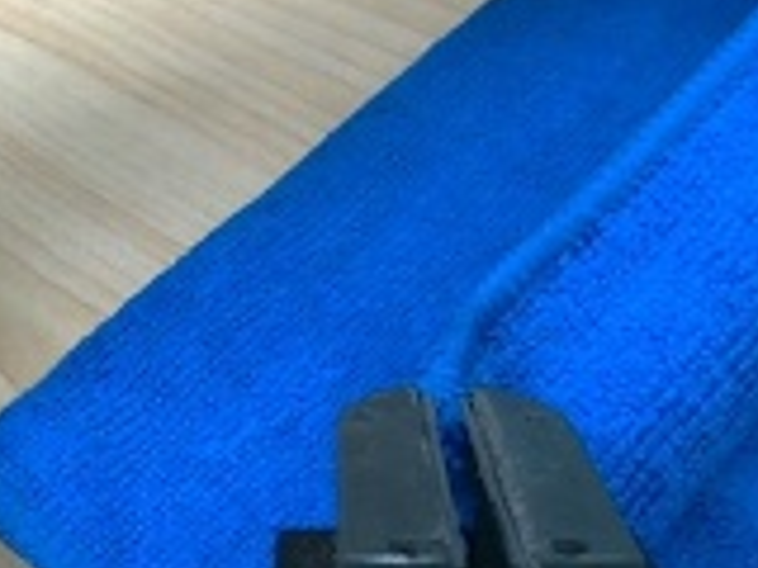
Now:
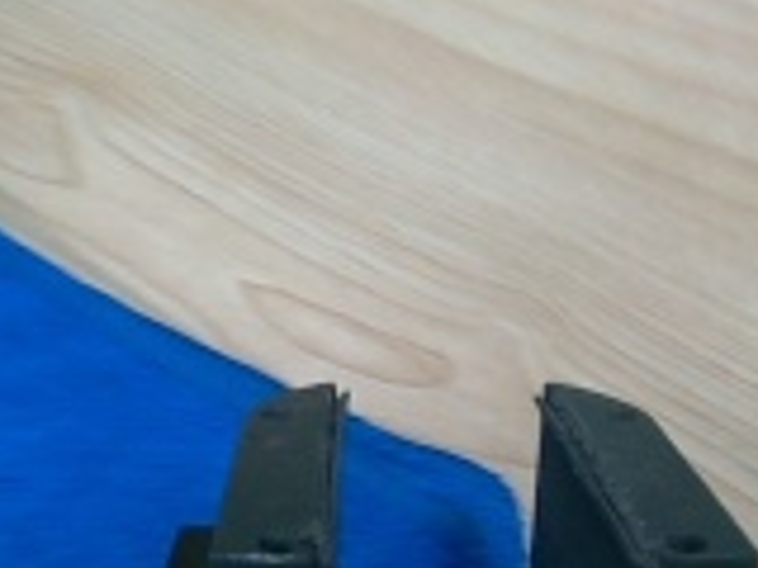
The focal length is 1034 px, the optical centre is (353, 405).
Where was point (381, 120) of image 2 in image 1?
out of view
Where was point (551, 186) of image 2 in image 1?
out of view
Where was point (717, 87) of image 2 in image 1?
out of view
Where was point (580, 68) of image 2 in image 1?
out of view
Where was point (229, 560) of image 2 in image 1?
on the gripper
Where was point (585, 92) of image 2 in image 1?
out of view
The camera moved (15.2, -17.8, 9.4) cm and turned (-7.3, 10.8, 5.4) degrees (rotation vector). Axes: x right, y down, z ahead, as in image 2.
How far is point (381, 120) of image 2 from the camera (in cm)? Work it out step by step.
In image 1: out of view, so can't triangulate
Depth by eye ≈ 18.3 cm
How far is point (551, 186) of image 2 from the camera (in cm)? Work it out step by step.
In image 1: out of view, so can't triangulate
Depth by eye ≈ 17.5 cm
